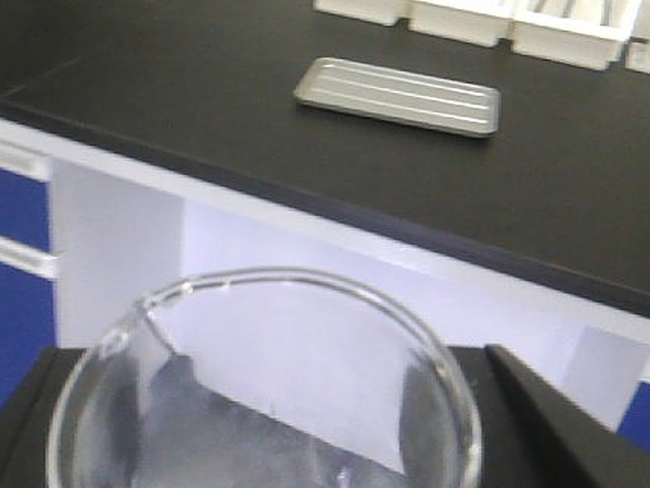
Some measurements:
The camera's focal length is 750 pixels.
How far from the camera would you say point (11, 26) is? Tell me briefly.
Looks like 98.2 cm.
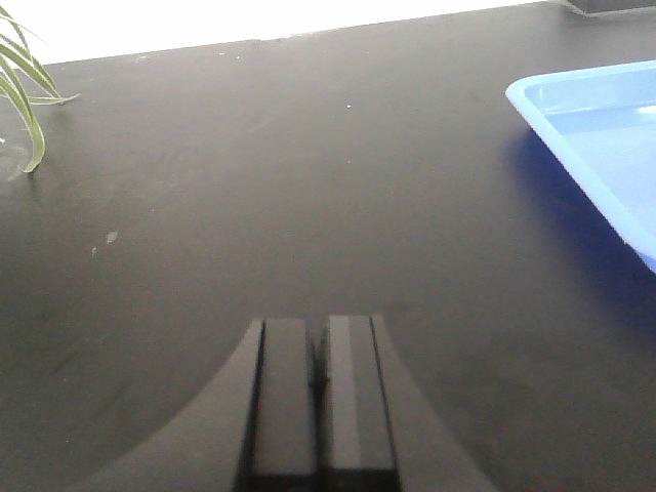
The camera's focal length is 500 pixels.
How far from the camera would you say point (609, 380) is? Tell me briefly.
Looks like 23.4 cm.
